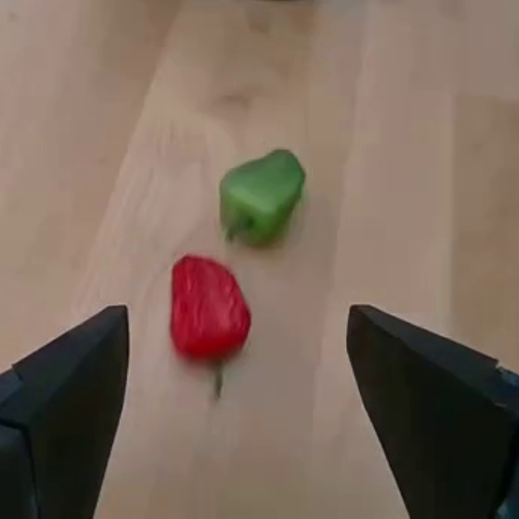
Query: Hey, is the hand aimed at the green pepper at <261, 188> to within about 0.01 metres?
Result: Nope.
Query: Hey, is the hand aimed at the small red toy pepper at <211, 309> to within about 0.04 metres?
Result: Yep.
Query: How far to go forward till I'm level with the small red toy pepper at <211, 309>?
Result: 4.7 centimetres.
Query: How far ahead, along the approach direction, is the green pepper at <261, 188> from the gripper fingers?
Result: 7.9 centimetres.
